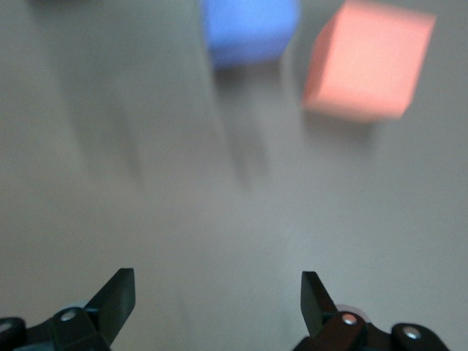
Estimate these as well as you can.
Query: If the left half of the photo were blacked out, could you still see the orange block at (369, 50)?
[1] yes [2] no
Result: [1] yes
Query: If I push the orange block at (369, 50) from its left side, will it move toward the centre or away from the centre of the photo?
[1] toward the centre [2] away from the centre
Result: [2] away from the centre
